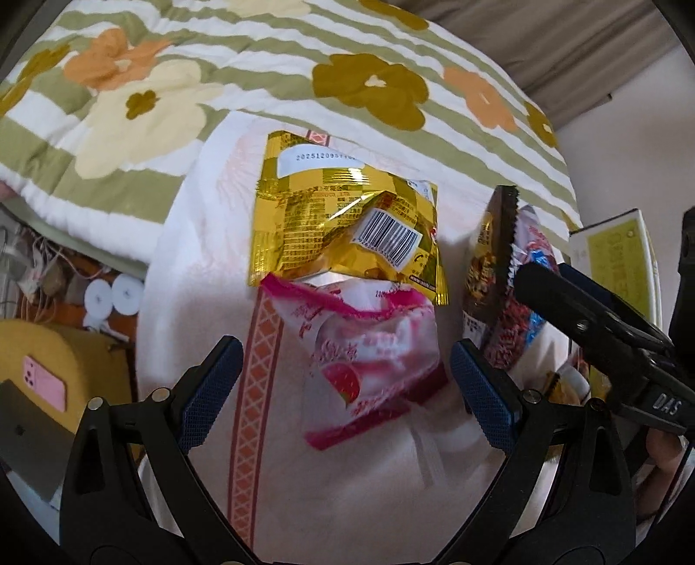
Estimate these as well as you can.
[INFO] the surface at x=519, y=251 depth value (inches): 4
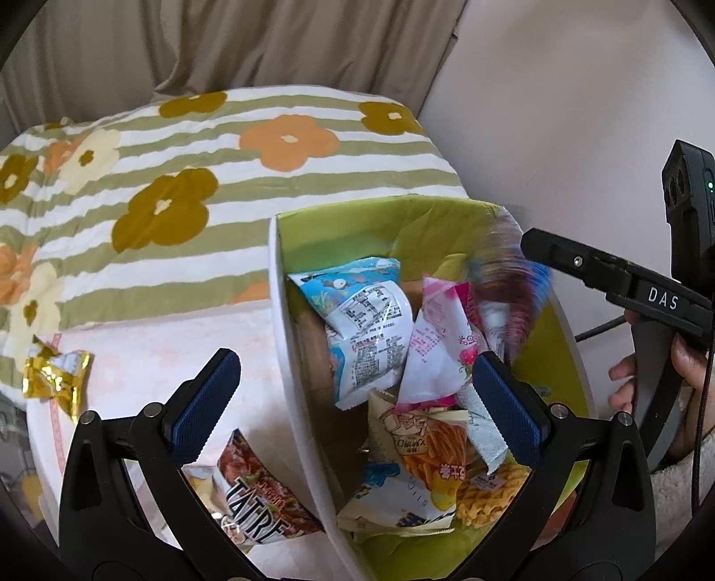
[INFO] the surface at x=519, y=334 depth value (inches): 7
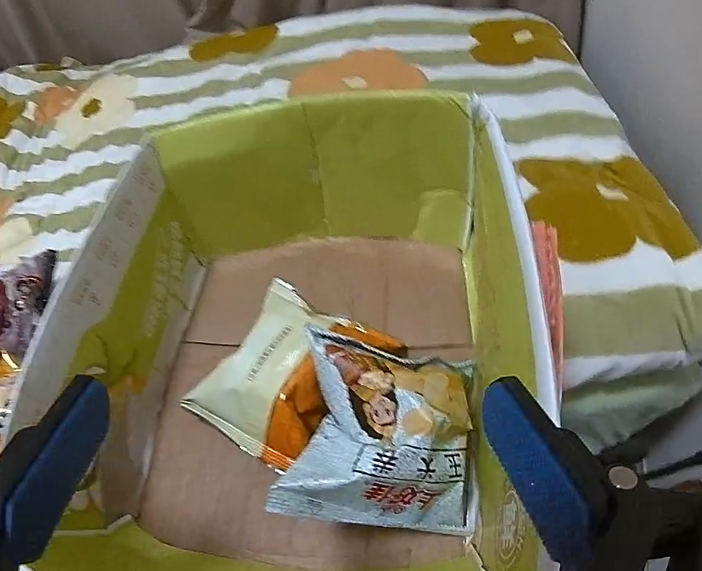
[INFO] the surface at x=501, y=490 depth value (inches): 7
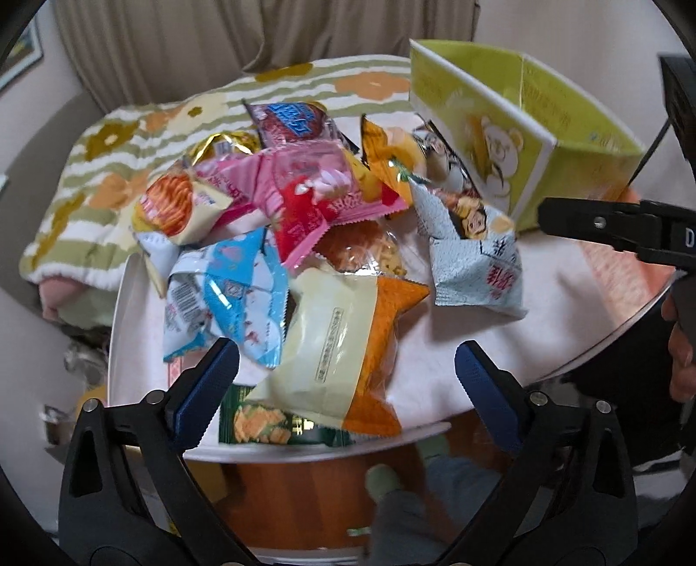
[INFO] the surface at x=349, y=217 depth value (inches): 8
